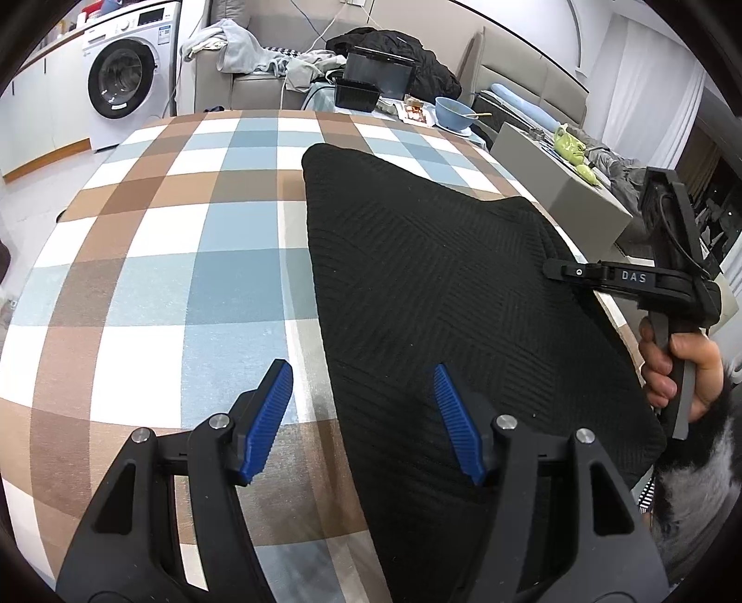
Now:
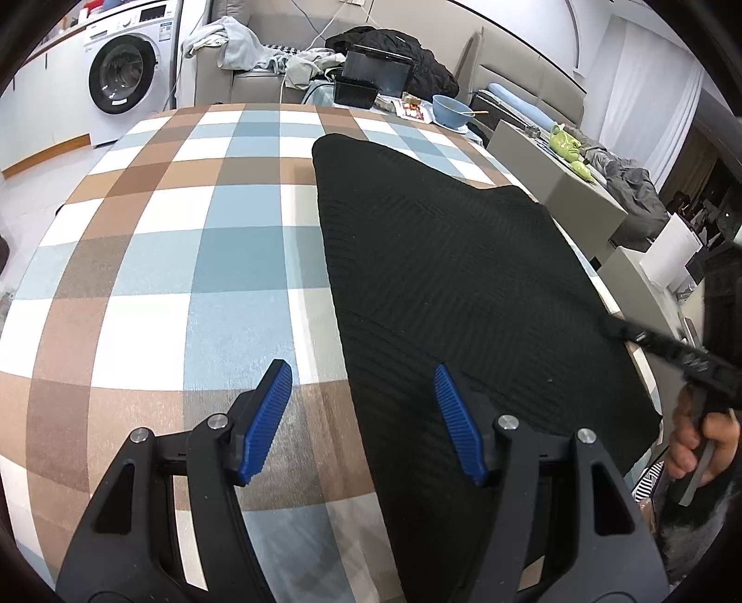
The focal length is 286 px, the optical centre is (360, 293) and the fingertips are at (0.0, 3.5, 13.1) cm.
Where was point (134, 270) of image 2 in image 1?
[128, 296]
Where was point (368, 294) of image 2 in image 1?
[353, 332]
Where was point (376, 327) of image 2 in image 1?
[359, 373]
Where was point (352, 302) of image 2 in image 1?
[335, 345]
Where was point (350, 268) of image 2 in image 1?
[336, 299]
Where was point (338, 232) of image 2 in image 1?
[323, 257]
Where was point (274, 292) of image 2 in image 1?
[271, 324]
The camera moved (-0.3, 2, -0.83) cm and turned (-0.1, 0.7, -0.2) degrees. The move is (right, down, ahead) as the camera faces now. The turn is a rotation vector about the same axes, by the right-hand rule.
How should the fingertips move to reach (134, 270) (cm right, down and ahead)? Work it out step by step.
Match in image 1: (128, 296)
Lens distortion: too large to triangulate
Estimated depth ≈ 16.9 cm
Right of the camera ≈ -17.4 cm
Down from the camera ≈ -1.7 cm
Offset = (right, down, depth) - fingertips = (-17.4, -1.7, 16.9) - (0.0, 3.5, 13.1) = (-17.4, -5.2, 3.8) cm
Is that point where the fingertips would close? no
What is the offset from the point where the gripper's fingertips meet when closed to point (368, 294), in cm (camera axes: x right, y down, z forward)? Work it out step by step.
Match in image 1: (353, 332)
Lens distortion: small
Corrected for the turn = (353, 332) rotated by (0.1, -0.7, 0.2) degrees = (349, 331)
Disparity in y = 331 - 294 = 37 px
Pixels from centre = 331 - 293 = 38 px
Depth = (focal length × move down - pixels from centre × move ahead) / disparity = (286 × 2 - 38 × (-0.83)) / 37 = (572 - (-31.54)) / 37 = 603.54 / 37 = 16.3 cm
Right of the camera = (x - centre x) × depth / focal length = (368 - 360) × 16.3 / 286 = 0.5 cm
Down from the camera = (y - centre y) × depth / focal length = (294 - 293) × 16.3 / 286 = 0.1 cm
Offset = (right, down, depth) - fingertips = (0.5, 0.1, 16.3) - (0.0, 3.5, 13.1) = (0.5, -3.4, 3.2) cm
Is that point where the fingertips would close? no
